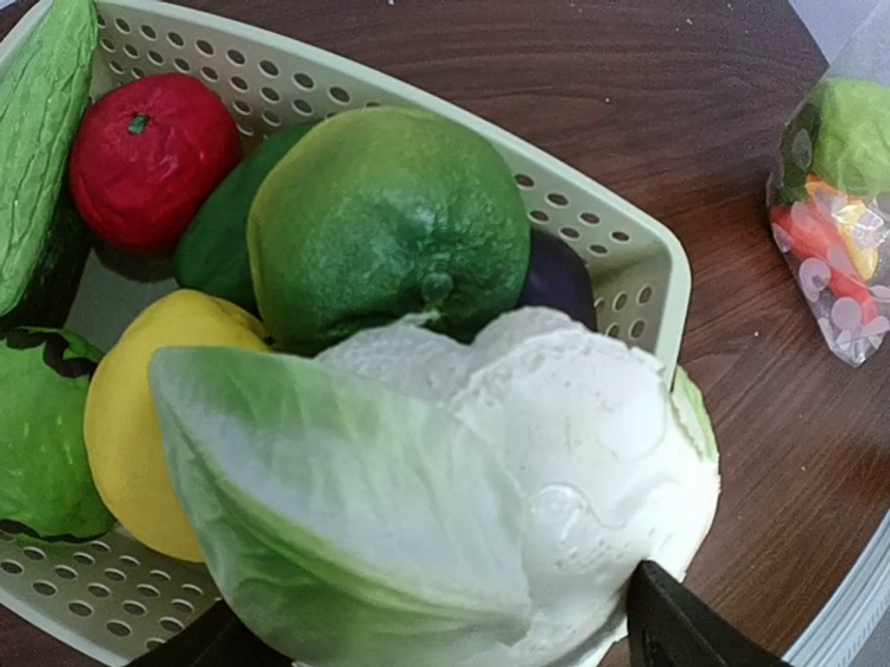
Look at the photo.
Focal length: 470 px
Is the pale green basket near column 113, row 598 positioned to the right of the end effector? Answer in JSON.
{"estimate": false}
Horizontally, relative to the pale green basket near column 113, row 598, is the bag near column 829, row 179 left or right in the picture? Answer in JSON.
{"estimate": "right"}
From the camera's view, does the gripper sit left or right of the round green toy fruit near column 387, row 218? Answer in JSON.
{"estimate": "right"}
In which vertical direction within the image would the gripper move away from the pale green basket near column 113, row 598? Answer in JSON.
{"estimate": "up"}
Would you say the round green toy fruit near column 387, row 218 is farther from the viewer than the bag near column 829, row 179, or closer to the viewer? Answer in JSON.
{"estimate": "closer"}
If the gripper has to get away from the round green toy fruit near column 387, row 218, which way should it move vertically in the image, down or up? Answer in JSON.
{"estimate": "down"}
